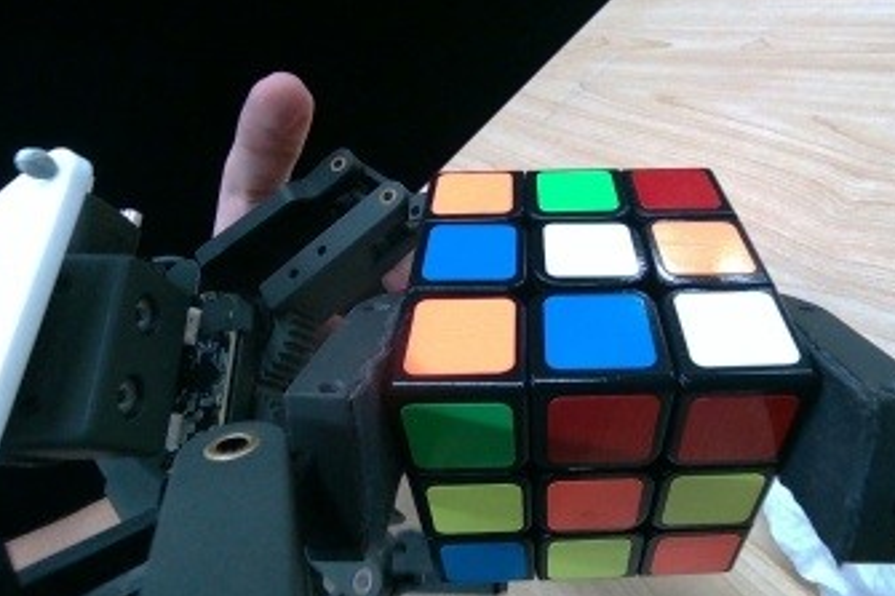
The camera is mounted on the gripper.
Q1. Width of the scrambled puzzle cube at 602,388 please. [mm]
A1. 54 mm wide.

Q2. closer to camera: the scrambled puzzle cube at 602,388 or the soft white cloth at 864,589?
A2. the scrambled puzzle cube

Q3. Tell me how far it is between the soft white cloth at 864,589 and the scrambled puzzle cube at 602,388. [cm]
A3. Just about 16.0 cm.

